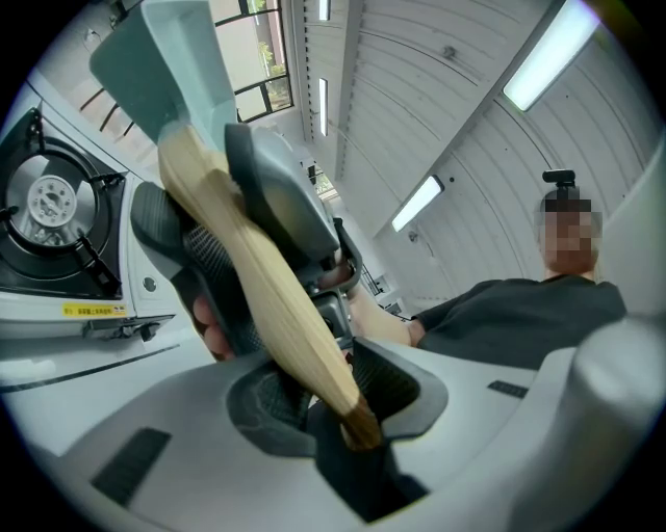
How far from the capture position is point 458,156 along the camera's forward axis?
3.704ft

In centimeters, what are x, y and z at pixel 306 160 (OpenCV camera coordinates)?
(-75.8, -291.7, 385.6)

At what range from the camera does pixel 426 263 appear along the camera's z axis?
2330 mm

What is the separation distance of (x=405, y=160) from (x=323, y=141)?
2202mm

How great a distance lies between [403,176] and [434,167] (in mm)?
550

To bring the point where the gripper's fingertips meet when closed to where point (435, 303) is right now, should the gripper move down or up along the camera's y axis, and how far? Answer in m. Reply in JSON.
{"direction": "down", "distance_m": 0.656}

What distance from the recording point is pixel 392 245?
9.535 ft

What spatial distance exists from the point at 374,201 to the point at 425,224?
1115 mm

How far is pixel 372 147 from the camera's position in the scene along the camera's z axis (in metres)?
2.070

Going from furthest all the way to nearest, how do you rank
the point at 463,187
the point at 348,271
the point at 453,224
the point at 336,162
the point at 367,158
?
the point at 336,162, the point at 367,158, the point at 453,224, the point at 463,187, the point at 348,271

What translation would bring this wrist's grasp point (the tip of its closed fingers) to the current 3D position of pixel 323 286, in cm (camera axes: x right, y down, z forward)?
(-1.8, -3.4, 3.2)

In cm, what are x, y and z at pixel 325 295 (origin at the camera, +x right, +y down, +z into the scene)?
(-0.7, 2.4, 12.2)

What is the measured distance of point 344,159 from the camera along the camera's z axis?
2.867 m

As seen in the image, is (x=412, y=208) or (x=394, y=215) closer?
(x=412, y=208)

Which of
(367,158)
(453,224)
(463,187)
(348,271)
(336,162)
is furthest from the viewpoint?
(336,162)

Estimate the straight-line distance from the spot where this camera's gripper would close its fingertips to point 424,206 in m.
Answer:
1.865

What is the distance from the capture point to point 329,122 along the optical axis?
7.762 feet

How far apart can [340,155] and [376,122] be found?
1246 millimetres

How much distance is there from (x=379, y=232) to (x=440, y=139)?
6.682ft

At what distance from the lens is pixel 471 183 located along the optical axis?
1166mm

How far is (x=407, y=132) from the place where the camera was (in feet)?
4.718

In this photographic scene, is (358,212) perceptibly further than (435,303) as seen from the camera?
Yes

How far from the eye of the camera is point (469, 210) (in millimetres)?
1335

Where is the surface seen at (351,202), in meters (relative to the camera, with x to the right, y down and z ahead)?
(0.400, -1.457, 3.451)

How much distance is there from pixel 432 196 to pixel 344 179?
2.359 m

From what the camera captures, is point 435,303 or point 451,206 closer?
point 451,206
